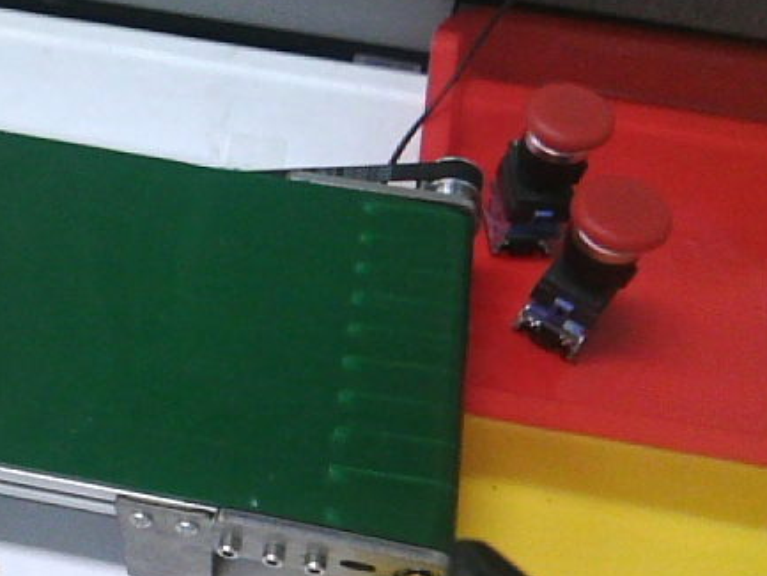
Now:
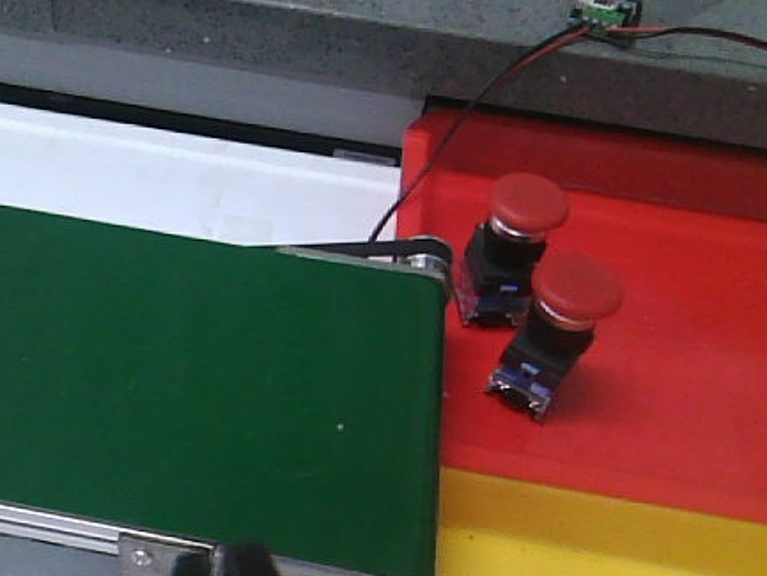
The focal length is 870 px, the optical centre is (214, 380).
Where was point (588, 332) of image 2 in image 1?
[630, 265]
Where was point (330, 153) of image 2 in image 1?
[349, 58]
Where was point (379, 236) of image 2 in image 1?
[402, 156]
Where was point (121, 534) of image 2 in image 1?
[118, 496]
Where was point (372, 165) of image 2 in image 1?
[396, 73]
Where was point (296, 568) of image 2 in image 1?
[307, 533]
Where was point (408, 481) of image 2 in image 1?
[429, 437]
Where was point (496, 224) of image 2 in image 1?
[533, 142]
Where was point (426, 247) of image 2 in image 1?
[453, 170]
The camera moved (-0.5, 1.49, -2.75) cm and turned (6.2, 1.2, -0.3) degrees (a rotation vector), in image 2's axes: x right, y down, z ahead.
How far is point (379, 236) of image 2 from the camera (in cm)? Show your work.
Match in image 1: (402, 156)
Lens distortion: small
With the camera's turn undone = (402, 156) rotated by (-6.2, -1.2, 0.3) degrees = (380, 256)
Shift in y = 256 - 236 = 20 px
Pixels from centre = 256 - 380 = -124 px
Depth = (focal length * move down - pixels from centre * move ahead) / shift = (870 * 1.49 - (-124) * (-2.75)) / 20 = (1296.3 - 341) / 20 = 955.3 / 20 = 47.8 cm
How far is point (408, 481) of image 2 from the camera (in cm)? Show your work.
Match in image 1: (429, 437)
Lens distortion: small
With the camera's turn undone = (429, 437) rotated by (-6.2, -1.2, 0.3) degrees = (412, 533)
Shift in y = 533 - 481 = 52 px
Pixels from centre = 533 - 380 = 153 px
Depth = (focal length * move down - pixels from centre * move ahead) / shift = (870 * 1.49 - 153 * (-2.75)) / 52 = (1296.3 - (-420.75)) / 52 = 1717.05 / 52 = 33.0 cm
